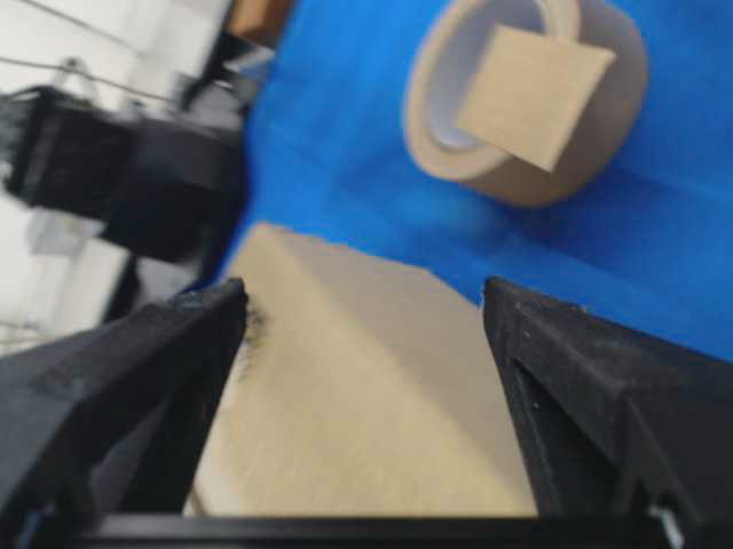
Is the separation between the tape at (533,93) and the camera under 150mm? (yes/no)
no

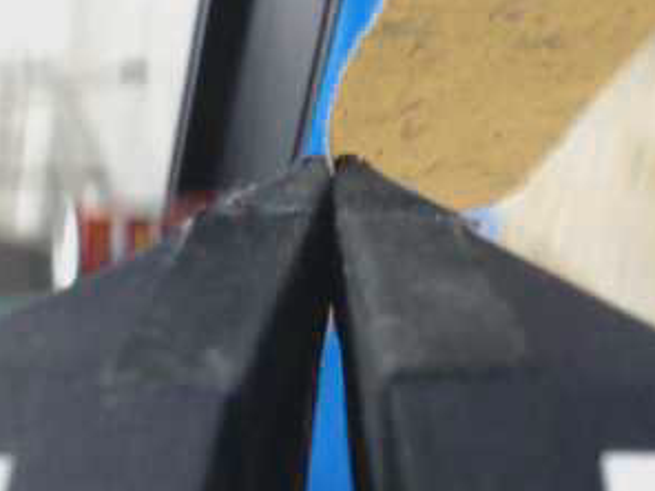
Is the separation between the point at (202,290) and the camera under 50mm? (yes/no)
no

